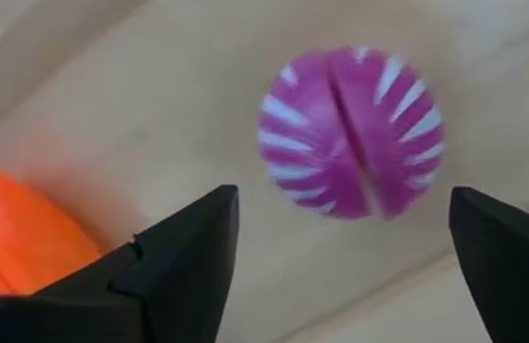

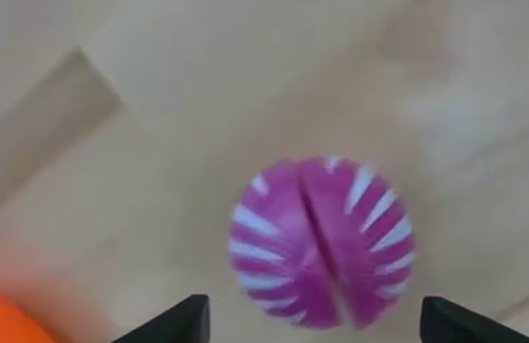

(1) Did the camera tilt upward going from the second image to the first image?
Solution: no
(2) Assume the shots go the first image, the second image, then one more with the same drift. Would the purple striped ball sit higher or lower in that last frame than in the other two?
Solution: lower
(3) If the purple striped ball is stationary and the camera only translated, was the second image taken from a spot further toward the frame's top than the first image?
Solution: yes
